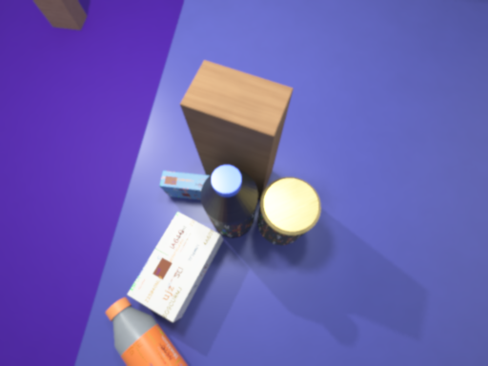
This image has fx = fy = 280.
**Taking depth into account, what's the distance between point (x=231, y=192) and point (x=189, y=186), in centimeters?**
14.7

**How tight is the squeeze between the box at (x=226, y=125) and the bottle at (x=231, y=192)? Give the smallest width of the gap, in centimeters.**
0.7

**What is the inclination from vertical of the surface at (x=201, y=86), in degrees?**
90

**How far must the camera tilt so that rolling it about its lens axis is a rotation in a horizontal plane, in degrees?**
19

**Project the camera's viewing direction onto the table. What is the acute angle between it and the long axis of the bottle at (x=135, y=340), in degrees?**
42

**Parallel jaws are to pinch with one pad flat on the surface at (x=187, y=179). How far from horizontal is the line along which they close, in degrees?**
90

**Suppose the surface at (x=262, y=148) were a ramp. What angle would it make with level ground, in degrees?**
90

